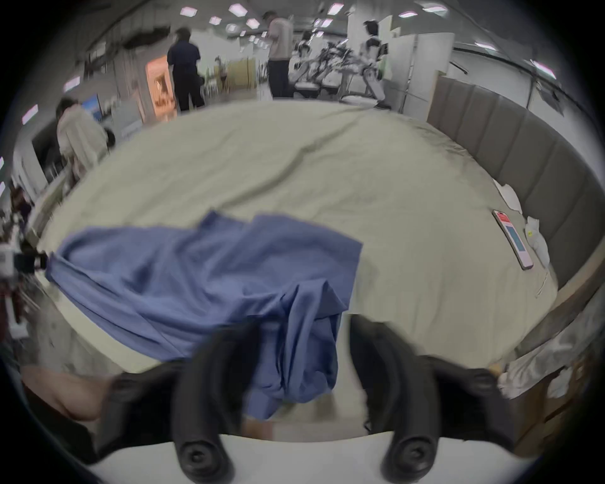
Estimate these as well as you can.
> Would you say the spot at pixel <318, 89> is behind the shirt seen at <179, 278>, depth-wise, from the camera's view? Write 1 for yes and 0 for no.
1
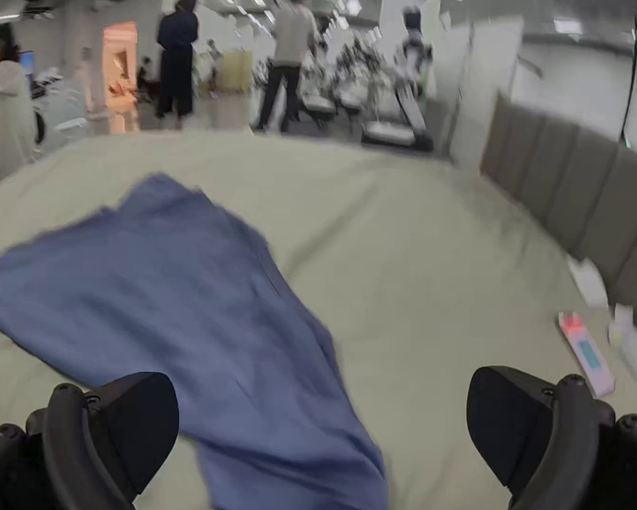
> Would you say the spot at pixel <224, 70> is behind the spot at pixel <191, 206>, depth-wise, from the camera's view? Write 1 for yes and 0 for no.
1
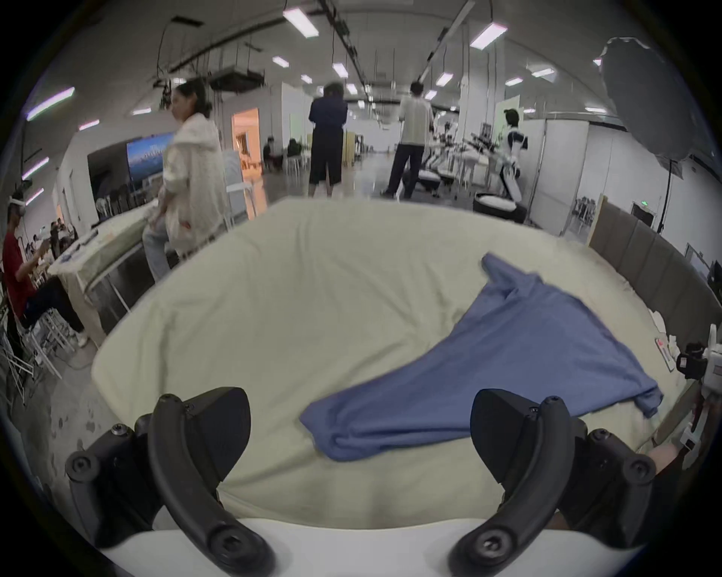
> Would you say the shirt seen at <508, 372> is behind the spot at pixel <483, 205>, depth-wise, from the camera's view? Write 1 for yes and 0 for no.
0
